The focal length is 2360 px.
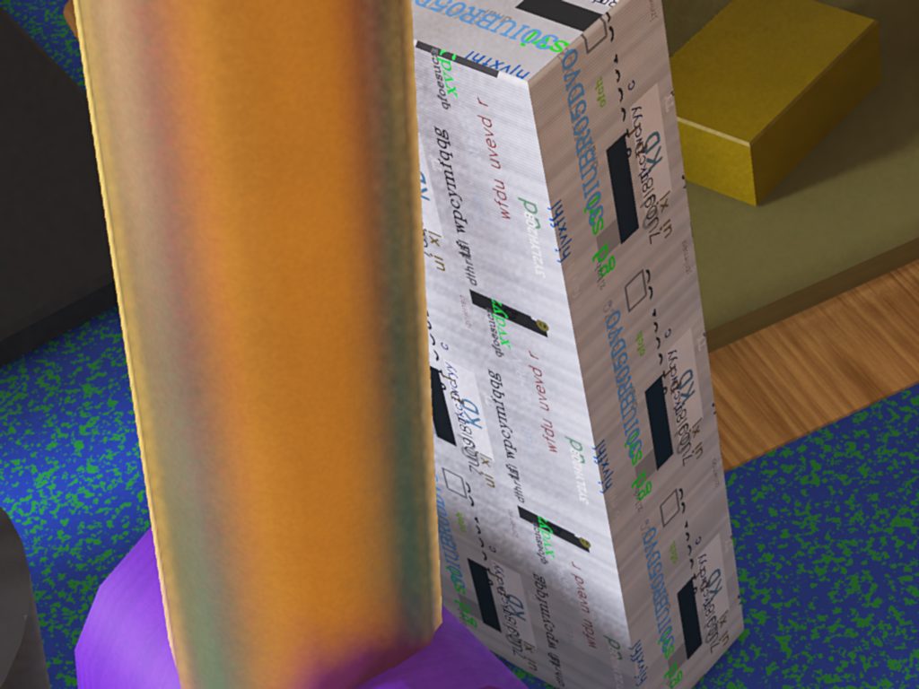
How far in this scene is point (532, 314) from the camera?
1.442ft

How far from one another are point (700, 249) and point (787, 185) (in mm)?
33

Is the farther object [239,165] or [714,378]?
[714,378]

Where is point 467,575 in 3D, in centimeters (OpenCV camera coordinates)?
(0.2, 5.2, 52.6)

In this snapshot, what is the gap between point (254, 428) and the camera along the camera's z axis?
0.30 metres

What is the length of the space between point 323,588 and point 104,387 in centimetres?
32.5

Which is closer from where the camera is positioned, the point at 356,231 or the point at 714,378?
the point at 356,231

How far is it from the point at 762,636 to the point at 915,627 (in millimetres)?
34

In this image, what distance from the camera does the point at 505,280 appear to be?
43.8 centimetres

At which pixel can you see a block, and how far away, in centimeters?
(768, 90), 63.0 centimeters

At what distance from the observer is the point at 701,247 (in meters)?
0.62

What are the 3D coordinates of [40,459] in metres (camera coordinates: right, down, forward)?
(-0.110, 0.030, 0.617)

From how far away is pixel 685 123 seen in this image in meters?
0.63

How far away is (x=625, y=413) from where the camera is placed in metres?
0.46

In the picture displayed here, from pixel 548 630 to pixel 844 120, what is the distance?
0.20m

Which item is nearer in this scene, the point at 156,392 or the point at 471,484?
the point at 156,392

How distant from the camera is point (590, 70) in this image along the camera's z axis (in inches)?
16.07

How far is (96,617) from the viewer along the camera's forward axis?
0.36m
